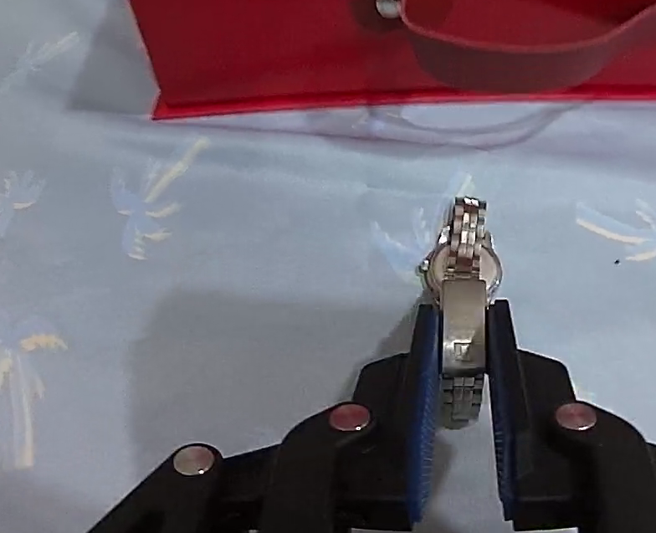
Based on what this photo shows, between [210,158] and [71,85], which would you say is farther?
[71,85]

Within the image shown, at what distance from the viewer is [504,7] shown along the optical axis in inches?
6.25

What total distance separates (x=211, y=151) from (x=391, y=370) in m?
0.131

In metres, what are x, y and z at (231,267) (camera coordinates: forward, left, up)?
(0.171, 0.032, -0.001)

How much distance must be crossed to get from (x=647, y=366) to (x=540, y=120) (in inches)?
4.29

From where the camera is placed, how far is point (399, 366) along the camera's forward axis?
0.310 ft

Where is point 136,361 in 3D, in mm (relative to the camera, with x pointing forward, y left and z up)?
(157, 63, -31)

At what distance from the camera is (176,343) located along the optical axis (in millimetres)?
160

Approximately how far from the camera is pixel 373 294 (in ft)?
0.533

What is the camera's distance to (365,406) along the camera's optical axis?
0.083 metres

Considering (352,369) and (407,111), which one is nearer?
(352,369)

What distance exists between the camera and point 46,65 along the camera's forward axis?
231 mm

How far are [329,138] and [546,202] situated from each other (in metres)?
0.085

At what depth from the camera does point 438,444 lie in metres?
0.139

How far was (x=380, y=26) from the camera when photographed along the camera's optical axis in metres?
0.169

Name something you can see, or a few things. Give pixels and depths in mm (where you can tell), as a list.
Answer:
- open red box (226, 2): 160 mm
- silver metal-band watch (462, 275)
- sheet (267, 241): 174 mm
